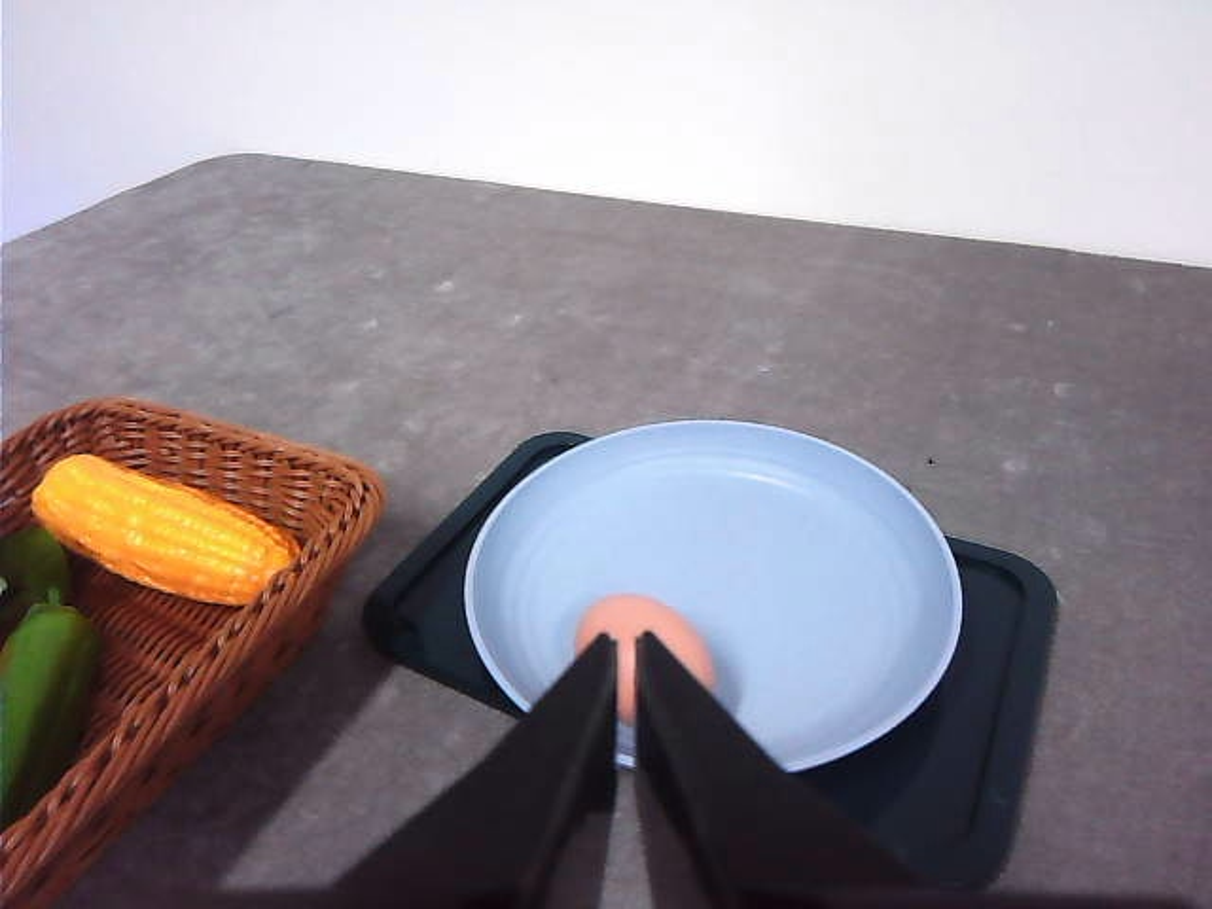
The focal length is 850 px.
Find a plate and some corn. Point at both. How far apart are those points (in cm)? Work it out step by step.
Plate: pixel (815, 576), depth ≈ 37.5 cm
Corn: pixel (165, 534), depth ≈ 36.0 cm
Offset in the image plane ≈ 27.6 cm
Depth offset = 37.5 − 36.0 = 1.5 cm
Distance = √(offset in the image plane² + depth offset²) = √(27.6² + 1.5²) = 27.6 cm
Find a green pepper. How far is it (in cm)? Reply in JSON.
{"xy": [52, 652], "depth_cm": 31.7}
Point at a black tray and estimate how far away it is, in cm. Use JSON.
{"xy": [932, 786], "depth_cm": 30.2}
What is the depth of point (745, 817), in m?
0.075
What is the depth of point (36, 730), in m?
0.293
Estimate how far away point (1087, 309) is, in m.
0.574
